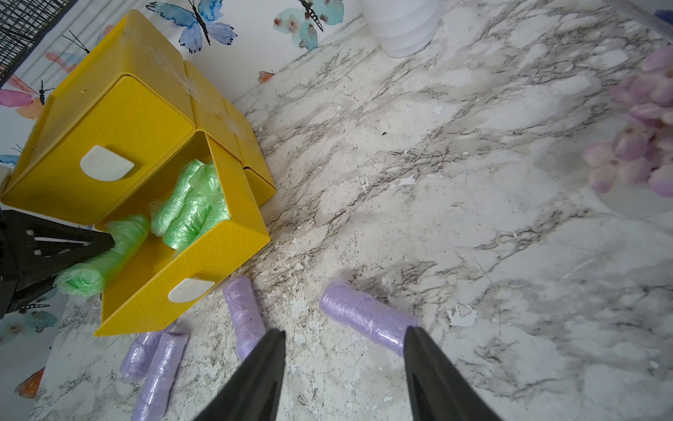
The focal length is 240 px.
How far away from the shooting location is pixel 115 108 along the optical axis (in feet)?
0.746

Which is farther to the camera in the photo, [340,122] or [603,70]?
[340,122]

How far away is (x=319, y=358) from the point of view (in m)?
0.269

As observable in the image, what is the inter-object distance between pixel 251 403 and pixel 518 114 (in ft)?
1.160

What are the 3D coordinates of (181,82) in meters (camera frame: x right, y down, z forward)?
(-0.203, -0.153, 0.305)

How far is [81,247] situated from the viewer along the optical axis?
0.753 ft

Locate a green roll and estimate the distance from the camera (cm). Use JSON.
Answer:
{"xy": [105, 255], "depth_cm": 24.9}

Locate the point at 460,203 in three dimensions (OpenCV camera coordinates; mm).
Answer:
(139, -6, 268)

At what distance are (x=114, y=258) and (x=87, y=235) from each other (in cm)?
3.3

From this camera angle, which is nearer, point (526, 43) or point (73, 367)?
point (526, 43)

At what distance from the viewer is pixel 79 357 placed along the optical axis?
0.457m

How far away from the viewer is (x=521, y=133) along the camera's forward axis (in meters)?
0.268

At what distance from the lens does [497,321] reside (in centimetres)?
21.6

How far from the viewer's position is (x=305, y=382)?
0.266 metres

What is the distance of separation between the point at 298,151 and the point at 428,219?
0.248 meters

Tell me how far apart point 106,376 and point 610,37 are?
2.798 feet

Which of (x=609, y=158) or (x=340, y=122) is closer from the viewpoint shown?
(x=609, y=158)

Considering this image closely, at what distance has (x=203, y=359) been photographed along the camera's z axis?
1.102 ft
